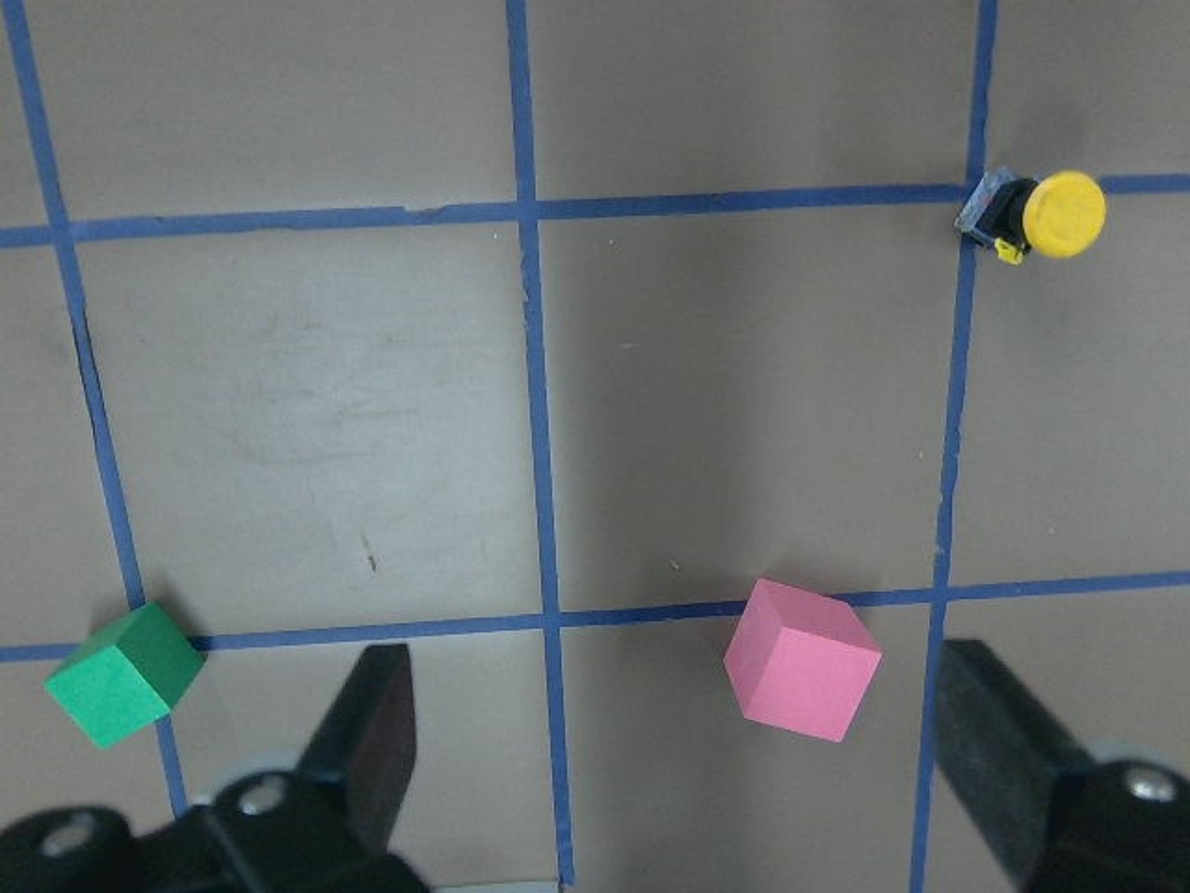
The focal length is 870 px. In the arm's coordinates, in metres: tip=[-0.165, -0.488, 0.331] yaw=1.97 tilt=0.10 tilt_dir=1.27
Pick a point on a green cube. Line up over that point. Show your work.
Green cube: pixel (131, 674)
Spot straight below the gripper: (597, 354)
Error right in the image ≈ -0.254 m
Error up in the image ≈ -0.154 m
Image right, in the arm's axes = (cos(yaw), sin(yaw)) = (cos(1.97), sin(1.97)) = (-0.389, 0.921)
Image up, in the arm's axes = (-sin(yaw), cos(yaw)) = (-0.921, -0.389)
Move = error right * image right + error up * image up = -0.254 * (-0.389, 0.921) + (-0.154) * (-0.921, -0.389) = (0.241, -0.174) m
Target = tip + move = (-0.165, -0.488) + (0.241, -0.174) = (0.076, -0.662) m
Distance to move = sqrt(0.241^2 + (-0.174)^2) = 0.297 m
Lined up to begin with (within 0.02 m)? 0.297 >= 0.02, so no
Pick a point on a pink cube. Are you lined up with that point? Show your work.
Pink cube: pixel (804, 659)
Spot straight below the gripper: (597, 354)
Error right in the image ≈ 0.106 m
Error up in the image ≈ -0.161 m
Image right, in the arm's axes = (cos(yaw), sin(yaw)) = (cos(1.97), sin(1.97)) = (-0.389, 0.921)
Image up, in the arm's axes = (-sin(yaw), cos(yaw)) = (-0.921, -0.389)
Move = error right * image right + error up * image up = 0.106 * (-0.389, 0.921) + (-0.161) * (-0.921, -0.389) = (0.107, 0.160) m
Target = tip + move = (-0.165, -0.488) + (0.107, 0.160) = (-0.058, -0.328) m
Distance to move = sqrt(0.107^2 + 0.160^2) = 0.192 m
Lined up (within 0.02 m)? 0.192 >= 0.02, so no
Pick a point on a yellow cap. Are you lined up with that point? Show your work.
Yellow cap: pixel (1068, 205)
Spot straight below the gripper: (597, 354)
Error right in the image ≈ 0.215 m
Error up in the image ≈ 0.074 m
Image right, in the arm's axes = (cos(yaw), sin(yaw)) = (cos(1.97), sin(1.97)) = (-0.389, 0.921)
Image up, in the arm's axes = (-sin(yaw), cos(yaw)) = (-0.921, -0.389)
Move = error right * image right + error up * image up = 0.215 * (-0.389, 0.921) + 0.074 * (-0.921, -0.389) = (-0.152, 0.169) m
Target = tip + move = (-0.165, -0.488) + (-0.152, 0.169) = (-0.317, -0.319) m
Distance to move = sqrt((-0.152)^2 + 0.169^2) = 0.227 m
Lined up (within 0.02 m)? 0.227 >= 0.02, so no
